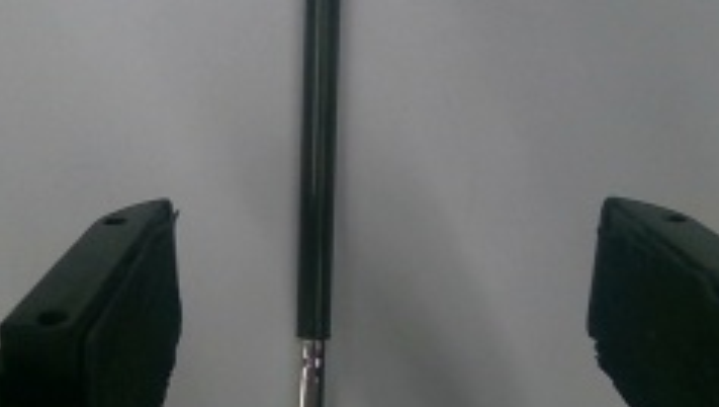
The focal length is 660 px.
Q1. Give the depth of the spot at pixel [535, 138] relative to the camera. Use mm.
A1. approximately 145 mm

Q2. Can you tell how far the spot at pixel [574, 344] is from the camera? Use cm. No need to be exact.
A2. approximately 15 cm

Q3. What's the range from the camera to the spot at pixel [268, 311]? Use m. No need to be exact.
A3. approximately 0.15 m

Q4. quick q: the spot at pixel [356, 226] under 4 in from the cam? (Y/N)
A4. N

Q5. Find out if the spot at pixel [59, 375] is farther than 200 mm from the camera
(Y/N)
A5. N

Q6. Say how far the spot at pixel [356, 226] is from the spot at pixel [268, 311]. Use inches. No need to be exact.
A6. approximately 1 in

